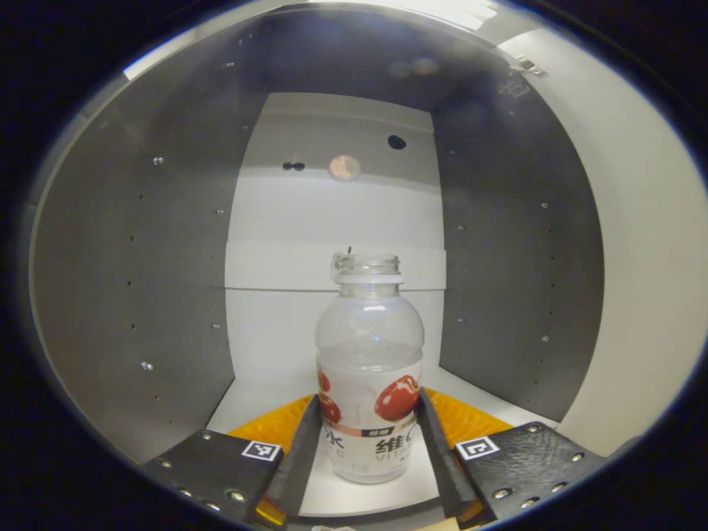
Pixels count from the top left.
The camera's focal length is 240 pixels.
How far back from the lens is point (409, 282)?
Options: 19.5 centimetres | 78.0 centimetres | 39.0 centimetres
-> 39.0 centimetres
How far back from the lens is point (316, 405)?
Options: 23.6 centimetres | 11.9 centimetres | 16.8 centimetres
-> 11.9 centimetres
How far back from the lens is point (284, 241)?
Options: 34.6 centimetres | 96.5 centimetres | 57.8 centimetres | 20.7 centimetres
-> 34.6 centimetres
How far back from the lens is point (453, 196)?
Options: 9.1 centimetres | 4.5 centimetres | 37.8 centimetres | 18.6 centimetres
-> 37.8 centimetres
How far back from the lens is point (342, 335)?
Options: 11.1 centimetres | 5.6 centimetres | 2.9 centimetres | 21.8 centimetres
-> 11.1 centimetres
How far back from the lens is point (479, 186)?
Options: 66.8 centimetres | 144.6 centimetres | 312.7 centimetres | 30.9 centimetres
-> 30.9 centimetres
